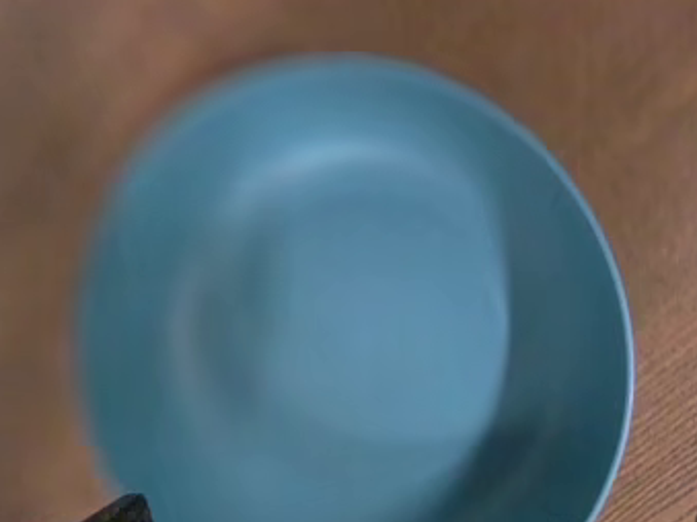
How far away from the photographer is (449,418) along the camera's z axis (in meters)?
0.257

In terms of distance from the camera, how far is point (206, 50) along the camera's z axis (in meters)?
0.287

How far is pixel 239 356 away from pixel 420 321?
3.16 inches

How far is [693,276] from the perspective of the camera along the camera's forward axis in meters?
0.223

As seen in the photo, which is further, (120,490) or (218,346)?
(218,346)

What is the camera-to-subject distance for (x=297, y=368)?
0.912 ft

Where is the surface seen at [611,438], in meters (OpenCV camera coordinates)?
(0.084, 0.057, 0.204)

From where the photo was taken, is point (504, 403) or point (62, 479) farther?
point (62, 479)

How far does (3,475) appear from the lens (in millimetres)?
334

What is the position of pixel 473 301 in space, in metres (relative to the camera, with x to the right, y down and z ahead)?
(0.048, 0.015, 0.252)

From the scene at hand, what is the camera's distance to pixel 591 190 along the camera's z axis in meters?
0.234

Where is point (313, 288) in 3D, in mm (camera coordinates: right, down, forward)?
(-14, 11, 274)

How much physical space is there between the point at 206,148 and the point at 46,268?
0.116 m

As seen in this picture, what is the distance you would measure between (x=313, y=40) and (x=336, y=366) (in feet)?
0.429

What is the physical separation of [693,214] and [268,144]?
0.158m

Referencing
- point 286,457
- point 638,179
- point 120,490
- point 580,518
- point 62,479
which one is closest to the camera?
point 580,518

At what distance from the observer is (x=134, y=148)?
30.1cm

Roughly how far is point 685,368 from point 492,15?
0.479 ft

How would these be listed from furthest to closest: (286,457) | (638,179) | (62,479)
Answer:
(62,479)
(286,457)
(638,179)

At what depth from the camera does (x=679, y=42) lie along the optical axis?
22.3 cm

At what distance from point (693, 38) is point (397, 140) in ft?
0.359

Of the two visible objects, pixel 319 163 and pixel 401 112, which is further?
pixel 319 163

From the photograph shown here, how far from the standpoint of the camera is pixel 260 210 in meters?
0.277
